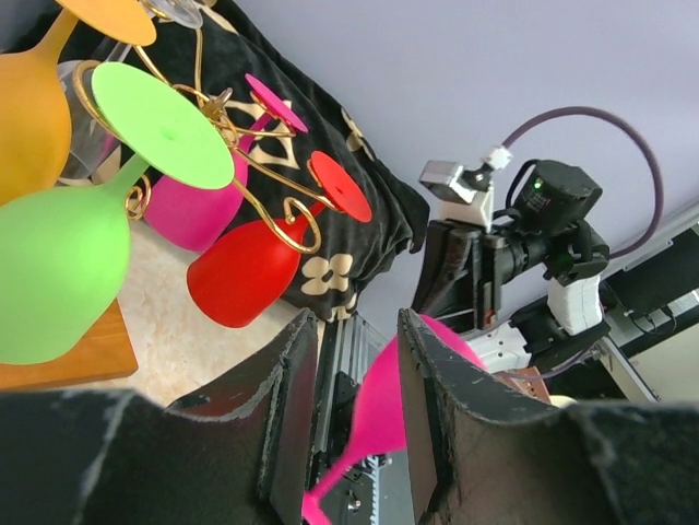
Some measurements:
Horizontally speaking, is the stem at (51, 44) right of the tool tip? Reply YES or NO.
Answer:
NO.
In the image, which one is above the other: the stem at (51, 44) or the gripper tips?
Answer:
The stem at (51, 44).
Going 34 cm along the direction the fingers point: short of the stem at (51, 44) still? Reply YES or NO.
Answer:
NO.
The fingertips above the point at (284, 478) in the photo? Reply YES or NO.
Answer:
YES.
